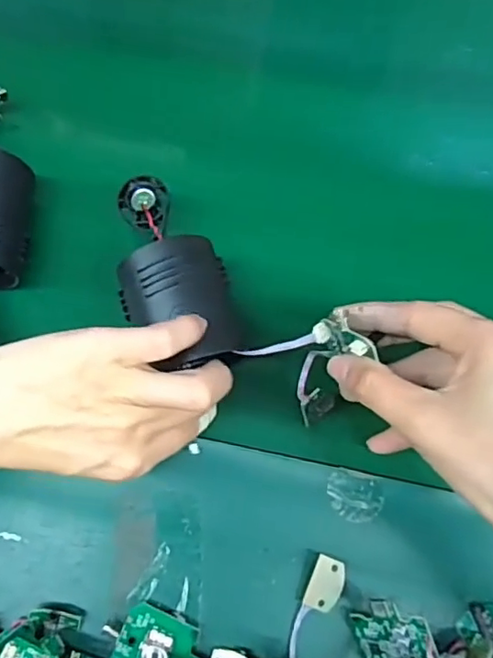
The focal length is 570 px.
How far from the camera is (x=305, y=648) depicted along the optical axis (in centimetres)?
28.8

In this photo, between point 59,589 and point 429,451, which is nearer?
point 429,451

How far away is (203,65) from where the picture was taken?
72.2cm

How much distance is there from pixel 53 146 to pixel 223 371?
2.125 ft

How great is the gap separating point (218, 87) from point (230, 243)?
23.7 centimetres

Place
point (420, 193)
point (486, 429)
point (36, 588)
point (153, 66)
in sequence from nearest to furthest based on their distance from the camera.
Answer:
point (486, 429) < point (36, 588) < point (153, 66) < point (420, 193)

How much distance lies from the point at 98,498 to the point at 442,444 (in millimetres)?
169

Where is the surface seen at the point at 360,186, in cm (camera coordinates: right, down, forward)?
(15.9, -21.0, 89.3)

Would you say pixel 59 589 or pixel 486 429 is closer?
pixel 486 429

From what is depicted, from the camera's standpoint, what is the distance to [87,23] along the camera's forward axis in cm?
67.7

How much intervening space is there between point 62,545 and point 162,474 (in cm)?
6.4

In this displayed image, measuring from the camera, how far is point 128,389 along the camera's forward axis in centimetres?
23.6

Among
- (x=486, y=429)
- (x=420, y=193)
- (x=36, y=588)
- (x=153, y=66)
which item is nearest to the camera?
(x=486, y=429)

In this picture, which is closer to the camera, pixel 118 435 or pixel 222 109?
pixel 118 435

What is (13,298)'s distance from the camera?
83.8 centimetres

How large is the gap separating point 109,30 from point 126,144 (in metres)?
0.160

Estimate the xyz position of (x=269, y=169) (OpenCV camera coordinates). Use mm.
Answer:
(25, -233, 859)

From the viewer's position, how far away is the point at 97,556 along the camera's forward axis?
0.942ft

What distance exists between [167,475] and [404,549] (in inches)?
5.18

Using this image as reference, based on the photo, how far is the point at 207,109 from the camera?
78.3 cm

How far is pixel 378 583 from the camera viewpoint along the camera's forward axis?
305 mm

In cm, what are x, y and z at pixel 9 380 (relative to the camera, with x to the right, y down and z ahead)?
(-10.3, 2.2, 23.3)

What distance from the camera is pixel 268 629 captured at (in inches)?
11.30
